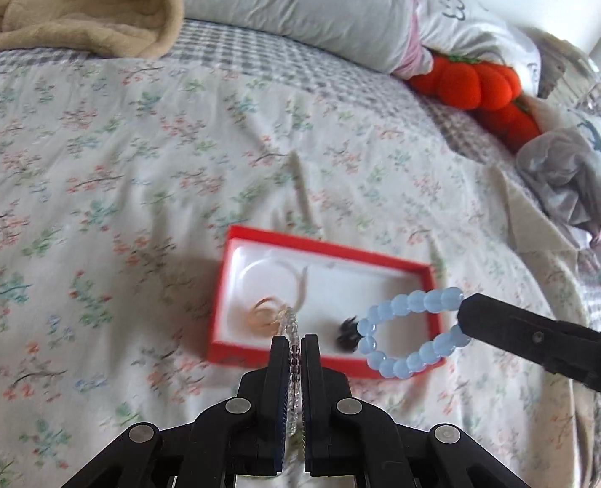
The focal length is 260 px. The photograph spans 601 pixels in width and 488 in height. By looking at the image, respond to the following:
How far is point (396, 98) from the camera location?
569mm

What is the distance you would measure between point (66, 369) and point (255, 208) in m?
0.231

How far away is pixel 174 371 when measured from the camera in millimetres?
198

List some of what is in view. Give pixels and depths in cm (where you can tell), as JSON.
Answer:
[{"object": "light blue beaded bracelet", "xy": [408, 332]}, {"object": "red box", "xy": [383, 261], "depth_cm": 25.7}, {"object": "clear beaded bracelet", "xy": [292, 326]}]

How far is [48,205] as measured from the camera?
221 millimetres

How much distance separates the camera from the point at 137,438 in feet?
0.190

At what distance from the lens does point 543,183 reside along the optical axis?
0.538m

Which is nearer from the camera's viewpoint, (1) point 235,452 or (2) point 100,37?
(1) point 235,452

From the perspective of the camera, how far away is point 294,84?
1.393ft

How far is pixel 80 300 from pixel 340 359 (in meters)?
0.203

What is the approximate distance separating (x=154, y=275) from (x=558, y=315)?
0.574m

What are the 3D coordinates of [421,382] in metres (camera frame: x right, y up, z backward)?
(0.115, -0.129, -0.252)

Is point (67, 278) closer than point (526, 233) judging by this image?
Yes

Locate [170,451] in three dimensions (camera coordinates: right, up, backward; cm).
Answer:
(-3.4, -5.3, -6.0)

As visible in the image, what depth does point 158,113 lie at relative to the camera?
0.346 meters

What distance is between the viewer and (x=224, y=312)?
20.2 centimetres

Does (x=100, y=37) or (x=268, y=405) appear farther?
(x=100, y=37)

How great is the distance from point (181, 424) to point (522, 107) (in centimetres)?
101.2
